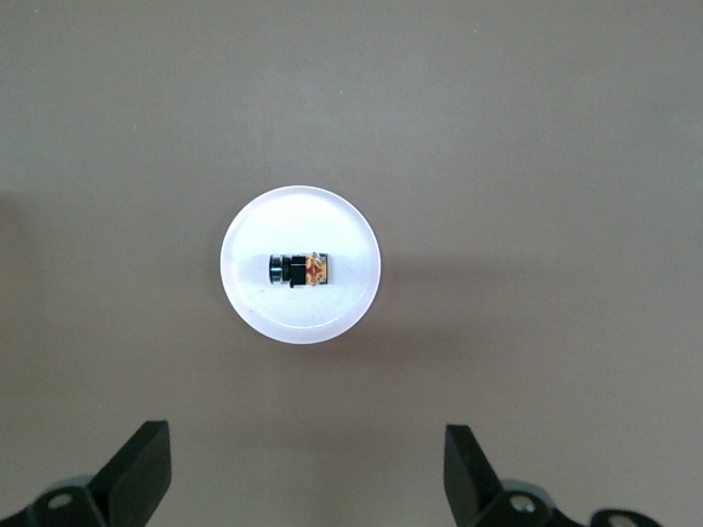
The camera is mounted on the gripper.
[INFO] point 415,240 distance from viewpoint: 22 inches
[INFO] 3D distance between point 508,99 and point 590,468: 18 inches
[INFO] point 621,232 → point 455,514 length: 20 inches
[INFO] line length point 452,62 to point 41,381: 25 inches
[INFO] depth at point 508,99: 21 inches
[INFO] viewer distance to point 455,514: 5 inches
